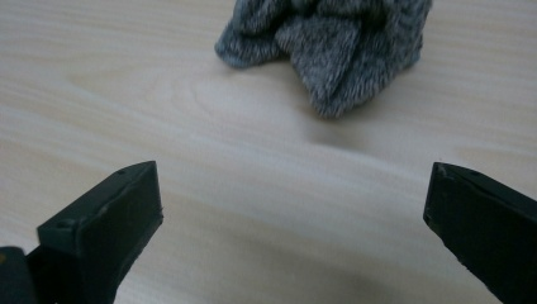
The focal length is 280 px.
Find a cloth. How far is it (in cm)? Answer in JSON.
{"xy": [350, 41], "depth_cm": 13.6}
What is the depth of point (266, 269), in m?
0.13
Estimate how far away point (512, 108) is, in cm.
15.1
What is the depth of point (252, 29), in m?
0.16
